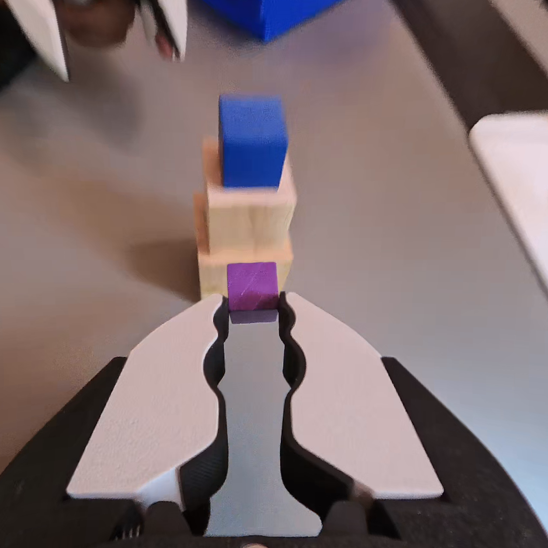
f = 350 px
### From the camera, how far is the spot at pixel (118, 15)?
Approx. 26.6 centimeters

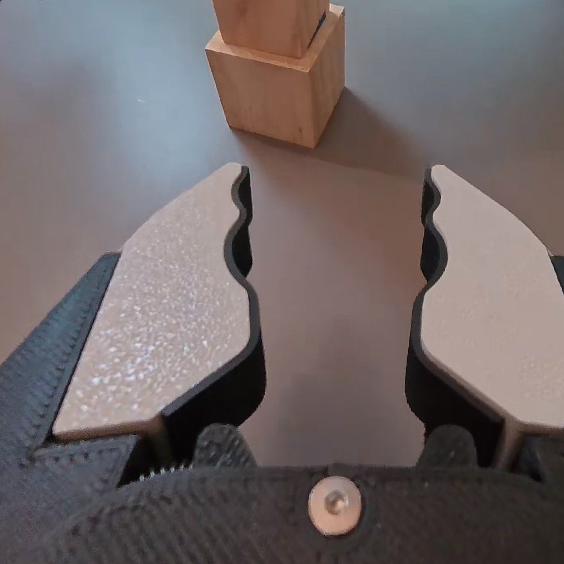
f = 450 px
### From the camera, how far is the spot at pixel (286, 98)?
Approx. 19.9 centimeters

